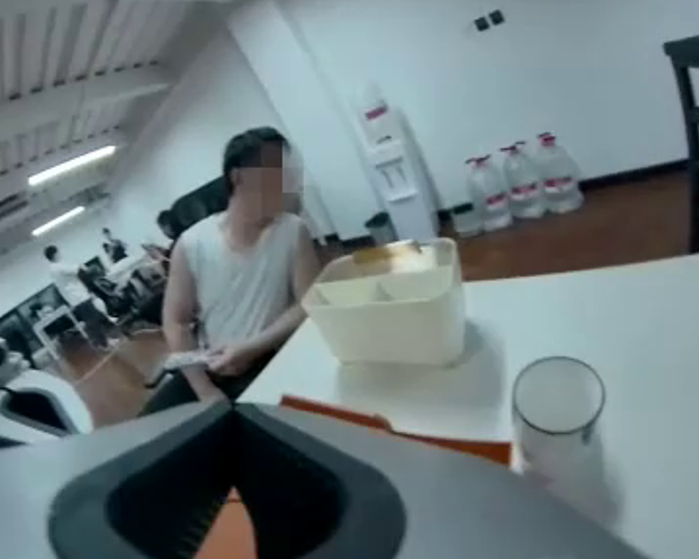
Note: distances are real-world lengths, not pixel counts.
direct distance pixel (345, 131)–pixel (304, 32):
0.90m
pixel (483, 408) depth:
0.35m
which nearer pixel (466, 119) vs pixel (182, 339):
pixel (182, 339)
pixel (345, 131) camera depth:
2.20m
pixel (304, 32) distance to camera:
1.93m
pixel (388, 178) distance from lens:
2.15m
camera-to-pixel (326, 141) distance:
2.28m
